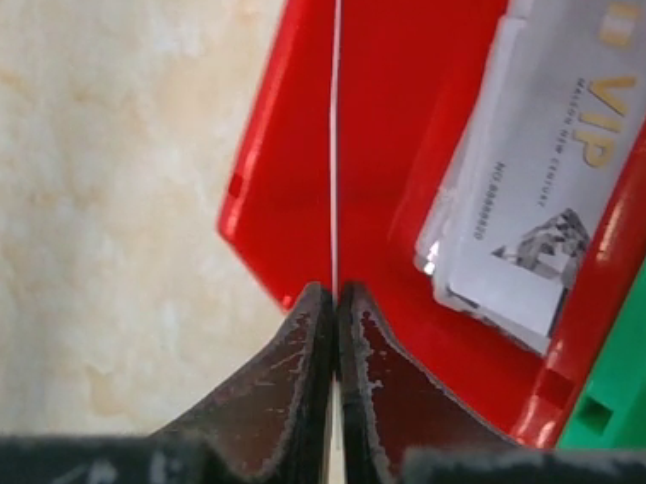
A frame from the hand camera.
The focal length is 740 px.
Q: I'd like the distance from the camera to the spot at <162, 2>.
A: Roughly 37.4 cm.
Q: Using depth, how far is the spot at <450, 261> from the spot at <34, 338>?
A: Roughly 32.9 cm.
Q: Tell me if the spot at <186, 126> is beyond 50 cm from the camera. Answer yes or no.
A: No.
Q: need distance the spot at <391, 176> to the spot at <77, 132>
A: Roughly 24.2 cm.
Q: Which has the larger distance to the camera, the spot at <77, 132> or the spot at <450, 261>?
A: The spot at <77, 132>.
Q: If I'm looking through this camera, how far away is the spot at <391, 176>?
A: Roughly 26.1 cm.
